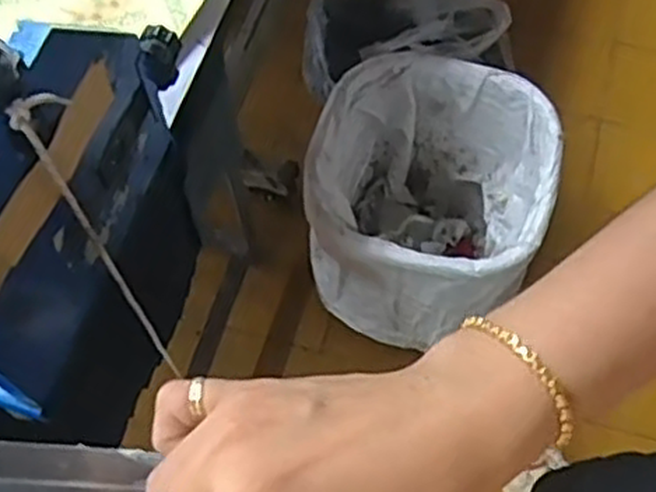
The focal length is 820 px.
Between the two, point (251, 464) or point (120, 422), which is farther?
point (120, 422)

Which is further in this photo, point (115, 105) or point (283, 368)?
point (283, 368)

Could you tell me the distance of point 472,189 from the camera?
137.5 centimetres

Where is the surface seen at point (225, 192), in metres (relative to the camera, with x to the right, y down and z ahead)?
(-0.172, -0.091, 1.384)

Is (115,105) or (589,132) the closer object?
(115,105)

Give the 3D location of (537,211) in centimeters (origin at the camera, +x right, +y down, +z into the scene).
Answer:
(27.9, -4.6, 109.6)

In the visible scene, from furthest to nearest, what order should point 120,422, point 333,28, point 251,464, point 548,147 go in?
1. point 333,28
2. point 548,147
3. point 120,422
4. point 251,464

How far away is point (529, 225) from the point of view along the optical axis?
1.096 metres

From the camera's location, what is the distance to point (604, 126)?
59.96 inches

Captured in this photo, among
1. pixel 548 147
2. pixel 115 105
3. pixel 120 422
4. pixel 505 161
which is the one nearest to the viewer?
pixel 115 105

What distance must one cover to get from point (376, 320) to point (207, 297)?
29.5 centimetres

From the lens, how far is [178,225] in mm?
900

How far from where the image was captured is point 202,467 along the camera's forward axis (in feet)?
0.829

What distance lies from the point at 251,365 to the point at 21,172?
956mm

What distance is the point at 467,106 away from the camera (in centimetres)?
124.7

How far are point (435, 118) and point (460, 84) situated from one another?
0.080 m

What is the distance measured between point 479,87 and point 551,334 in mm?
980

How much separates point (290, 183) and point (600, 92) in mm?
643

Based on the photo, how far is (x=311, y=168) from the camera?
1126 mm

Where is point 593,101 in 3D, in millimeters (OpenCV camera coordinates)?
(512, -279, 1588)

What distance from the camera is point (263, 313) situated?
1390mm

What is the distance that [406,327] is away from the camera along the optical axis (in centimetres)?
128.3

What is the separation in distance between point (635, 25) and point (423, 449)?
1.726 metres
